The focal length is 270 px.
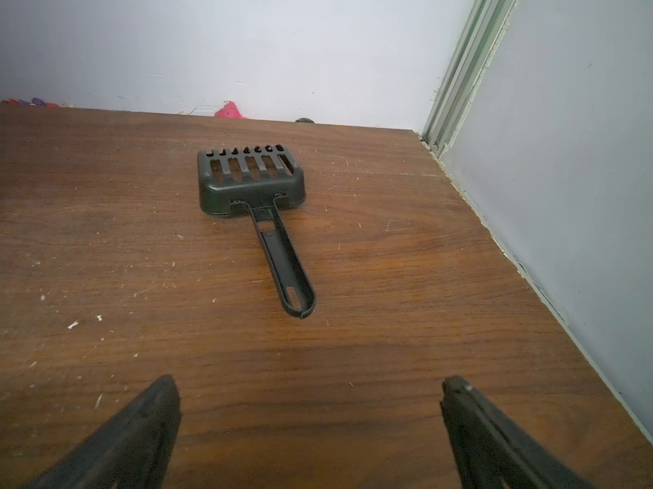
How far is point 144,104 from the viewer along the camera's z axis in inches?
14.82

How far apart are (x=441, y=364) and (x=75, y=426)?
0.22m

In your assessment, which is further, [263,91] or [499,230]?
[263,91]

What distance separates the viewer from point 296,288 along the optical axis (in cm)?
17.6

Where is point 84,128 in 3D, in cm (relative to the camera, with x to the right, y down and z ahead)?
(-29.4, -13.1, 31.0)

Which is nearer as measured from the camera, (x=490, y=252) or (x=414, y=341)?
(x=414, y=341)

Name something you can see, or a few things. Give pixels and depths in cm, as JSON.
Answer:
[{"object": "black scoop", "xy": [253, 182], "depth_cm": 24.0}]

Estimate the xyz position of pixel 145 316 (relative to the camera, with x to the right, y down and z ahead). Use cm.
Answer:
(-12.4, 4.6, 18.0)

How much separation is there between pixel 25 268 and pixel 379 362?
0.26 metres

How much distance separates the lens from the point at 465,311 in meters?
0.23

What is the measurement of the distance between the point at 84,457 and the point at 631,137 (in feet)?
1.28

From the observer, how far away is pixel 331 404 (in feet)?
0.56

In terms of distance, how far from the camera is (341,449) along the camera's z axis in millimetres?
155

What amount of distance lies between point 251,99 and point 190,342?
13.81 inches

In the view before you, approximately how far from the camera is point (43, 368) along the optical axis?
15.0 centimetres

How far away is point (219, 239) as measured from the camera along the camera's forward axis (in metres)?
0.23

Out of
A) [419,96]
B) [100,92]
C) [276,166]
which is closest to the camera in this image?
[276,166]

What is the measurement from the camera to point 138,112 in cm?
35.5
